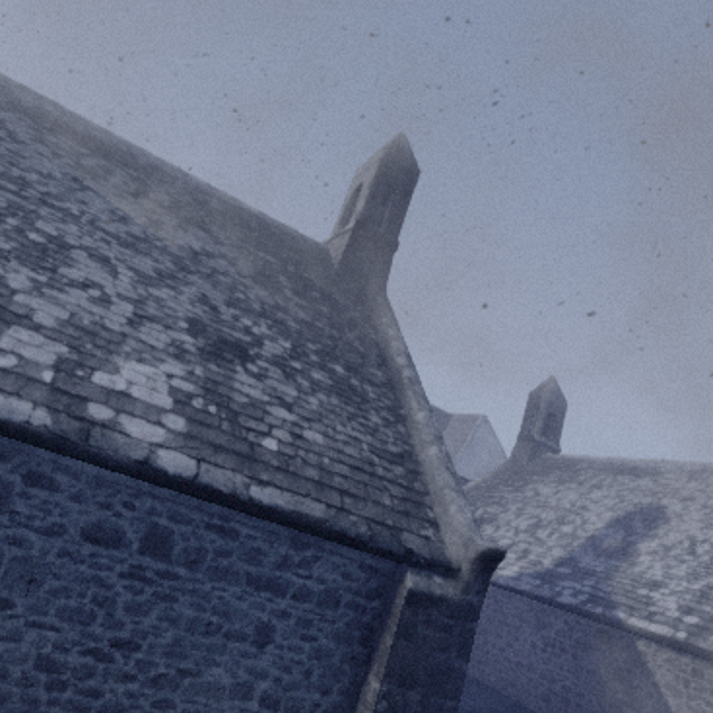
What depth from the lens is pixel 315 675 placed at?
786 centimetres

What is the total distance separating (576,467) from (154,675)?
23354mm

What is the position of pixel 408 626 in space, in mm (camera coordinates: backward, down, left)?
(-8082, 3380, -693)

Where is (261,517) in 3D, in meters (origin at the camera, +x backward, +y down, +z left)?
(-7.68, 1.90, 1.11)

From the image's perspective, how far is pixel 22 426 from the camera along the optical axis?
21.6ft

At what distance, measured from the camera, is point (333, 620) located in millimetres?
8019

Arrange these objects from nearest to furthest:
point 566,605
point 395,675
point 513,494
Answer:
point 395,675 → point 566,605 → point 513,494

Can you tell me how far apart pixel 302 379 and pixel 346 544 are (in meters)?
2.99

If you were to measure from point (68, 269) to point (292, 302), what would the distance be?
421cm

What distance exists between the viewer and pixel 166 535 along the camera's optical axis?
7.26m

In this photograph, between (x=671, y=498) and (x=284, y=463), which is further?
(x=671, y=498)

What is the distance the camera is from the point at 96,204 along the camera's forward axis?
10783 millimetres

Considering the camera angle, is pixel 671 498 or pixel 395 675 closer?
pixel 395 675

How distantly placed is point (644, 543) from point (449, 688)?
13330 mm

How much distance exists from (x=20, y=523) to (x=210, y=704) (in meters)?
2.88

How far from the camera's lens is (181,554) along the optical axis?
7317mm

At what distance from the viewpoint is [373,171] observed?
15.6 metres

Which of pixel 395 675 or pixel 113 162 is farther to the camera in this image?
pixel 113 162

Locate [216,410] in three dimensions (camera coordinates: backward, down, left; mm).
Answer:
(-8424, 691, 1816)

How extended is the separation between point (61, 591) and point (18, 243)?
186 inches

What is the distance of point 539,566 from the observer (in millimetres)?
20249

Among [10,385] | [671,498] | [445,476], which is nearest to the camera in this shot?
[10,385]

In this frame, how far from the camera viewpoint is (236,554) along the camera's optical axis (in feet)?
24.9
